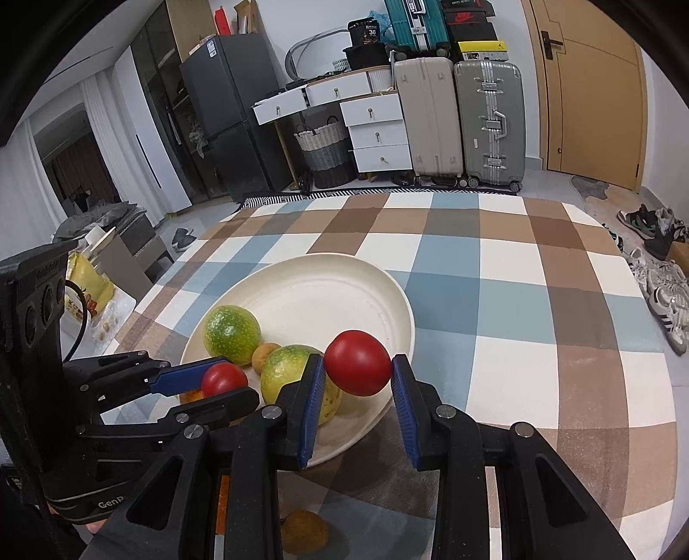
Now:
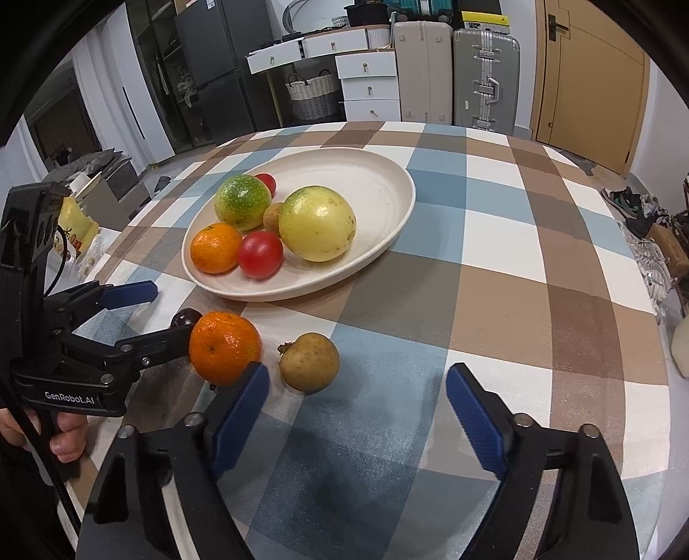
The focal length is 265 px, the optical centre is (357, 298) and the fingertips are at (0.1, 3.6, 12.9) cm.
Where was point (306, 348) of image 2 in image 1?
[295, 531]
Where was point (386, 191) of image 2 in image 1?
[384, 319]
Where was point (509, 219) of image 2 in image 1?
[526, 341]
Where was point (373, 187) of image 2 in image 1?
[370, 313]
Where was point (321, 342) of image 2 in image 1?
[308, 525]
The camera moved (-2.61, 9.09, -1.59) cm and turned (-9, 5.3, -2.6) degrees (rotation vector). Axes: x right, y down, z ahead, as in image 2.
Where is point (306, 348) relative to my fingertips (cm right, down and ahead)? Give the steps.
In image 1: (295, 531)
Lens distortion: too large to triangulate
Depth by eye ≈ 14.1 cm
Right of the camera = (x - centre x) · depth / focal length = (306 - 357) · 14.1 / 265 = -2.7 cm
Down from the camera = (y - centre y) · depth / focal length = (348 - 298) · 14.1 / 265 = 2.7 cm
From the fingertips = (right, down, depth) - fingertips = (-2.7, 2.7, 14.1) - (0.1, 3.6, 12.9) = (-2.8, -0.9, 1.2) cm
Would closing now pinch that exact spot? maybe
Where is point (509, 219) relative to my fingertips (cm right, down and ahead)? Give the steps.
In image 1: (526, 341)
Lens distortion: too large to triangulate
Depth by eye ≈ 22.7 cm
Right of the camera ≈ 15.3 cm
Down from the camera ≈ -8.0 cm
From the fingertips = (right, down, depth) - fingertips = (15.3, -8.0, 22.7) - (0.1, 3.6, 12.9) = (15.2, -11.6, 9.8) cm
Would closing now pinch that exact spot? no
